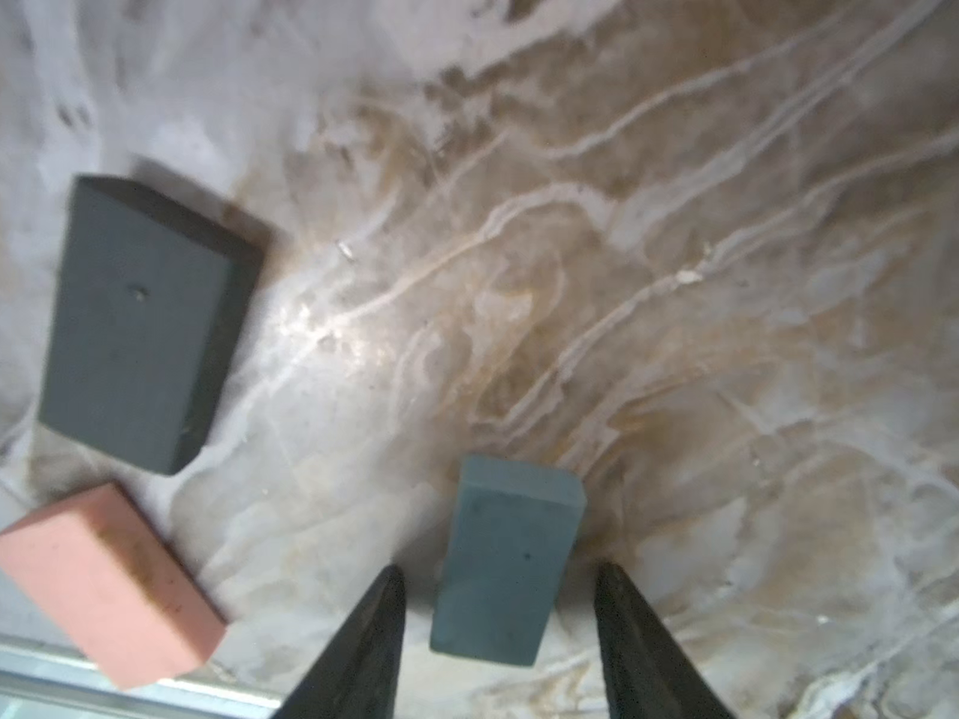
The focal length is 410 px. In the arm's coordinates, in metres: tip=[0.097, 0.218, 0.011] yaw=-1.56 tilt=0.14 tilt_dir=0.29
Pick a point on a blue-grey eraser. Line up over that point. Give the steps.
Blue-grey eraser: pixel (507, 559)
Spot straight below the gripper: (504, 588)
Offset right in the picture ≈ 0.001 m
Offset up in the picture ≈ 0.017 m
Picture right, in the arm's axes = (cos(yaw), sin(yaw)) = (cos(-1.56), sin(-1.56)) = (0.011, -1.000)
Picture up, in the arm's axes = (-sin(yaw), cos(yaw)) = (1.000, 0.011)
Move = offset right × picture right + offset up × picture up = 0.001 × (0.011, -1.000) + 0.017 × (1.000, 0.011) = (0.017, -0.001) m
New position = tip + move = (0.097, 0.218) + (0.017, -0.001) = (0.114, 0.217) m
Length of the move = √(0.017² + (-0.001)²) = 0.017 m
Lined up before the move (within 0.02 m)? 0.017 < 0.02, so yes
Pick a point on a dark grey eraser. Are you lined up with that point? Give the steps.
Dark grey eraser: pixel (133, 324)
Spot straight below the gripper: (504, 588)
Offset right in the picture ≈ -0.061 m
Offset up in the picture ≈ 0.063 m
Picture right, in the arm's axes = (cos(yaw), sin(yaw)) = (cos(-1.56), sin(-1.56)) = (0.011, -1.000)
Picture up, in the arm's axes = (-sin(yaw), cos(yaw)) = (1.000, 0.011)
Move = offset right × picture right + offset up × picture up = -0.061 × (0.011, -1.000) + 0.063 × (1.000, 0.011) = (0.062, 0.062) m
New position = tip + move = (0.097, 0.218) + (0.062, 0.062) = (0.159, 0.280) m
Length of the move = √(0.062² + 0.062²) = 0.088 m
Lined up (within 0.02 m)? 0.088 ≥ 0.02, so no
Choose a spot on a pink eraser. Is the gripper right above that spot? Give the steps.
Pink eraser: pixel (105, 586)
Spot straight below the gripper: (504, 588)
Offset right in the picture ≈ -0.084 m
Offset up in the picture ≈ 0.009 m
Picture right, in the arm's axes = (cos(yaw), sin(yaw)) = (cos(-1.56), sin(-1.56)) = (0.011, -1.000)
Picture up, in the arm's axes = (-sin(yaw), cos(yaw)) = (1.000, 0.011)
Move = offset right × picture right + offset up × picture up = -0.084 × (0.011, -1.000) + 0.009 × (1.000, 0.011) = (0.008, 0.084) m
New position = tip + move = (0.097, 0.218) + (0.008, 0.084) = (0.105, 0.302) m
Length of the move = √(0.008² + 0.084²) = 0.084 m
Lined up (within 0.02 m)? 0.084 ≥ 0.02, so no
